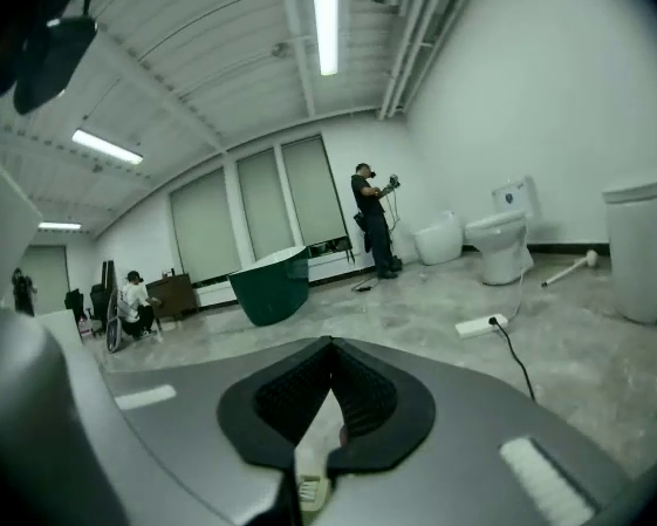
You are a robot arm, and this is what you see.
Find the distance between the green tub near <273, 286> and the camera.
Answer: 1.43 metres
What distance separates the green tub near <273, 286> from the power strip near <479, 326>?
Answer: 1.37 metres
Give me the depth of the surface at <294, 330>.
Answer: 1.23 metres
